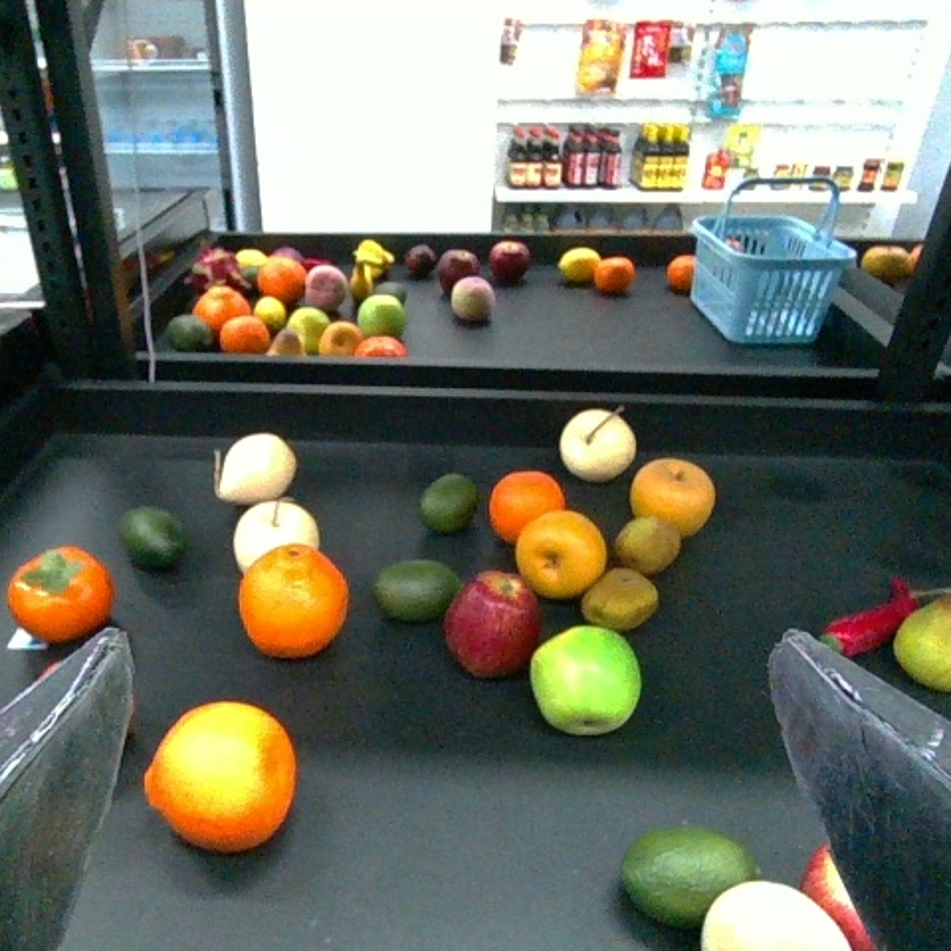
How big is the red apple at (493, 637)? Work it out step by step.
Physical size: about 8.8 cm
Opposite edges: (493, 571), (493, 676)
Size in the image = 676 - 571 = 105 px
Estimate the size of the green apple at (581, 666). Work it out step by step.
Physical size: about 8.3 cm
Opposite edges: (572, 627), (599, 734)
Size in the image = sqrt((599 - 572)^2 + (734 - 627)^2) = 110 px
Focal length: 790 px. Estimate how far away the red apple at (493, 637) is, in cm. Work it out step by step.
Depth = focal length * physical size / size in the image = 790 * 8.8 / 105 = 66.2 cm
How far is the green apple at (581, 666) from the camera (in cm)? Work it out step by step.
Depth = focal length * physical size / size in the image = 790 * 8.3 / 110 = 59.6 cm
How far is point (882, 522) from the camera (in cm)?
88.4
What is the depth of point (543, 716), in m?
0.640
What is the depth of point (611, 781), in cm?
58.6
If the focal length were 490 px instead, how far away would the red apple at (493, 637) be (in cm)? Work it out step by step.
Depth = focal length * physical size / size in the image = 490 * 8.8 / 105 = 41.1 cm
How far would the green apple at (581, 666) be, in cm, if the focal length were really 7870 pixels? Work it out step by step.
Depth = focal length * physical size / size in the image = 7870 * 8.3 / 110 = 593.8 cm
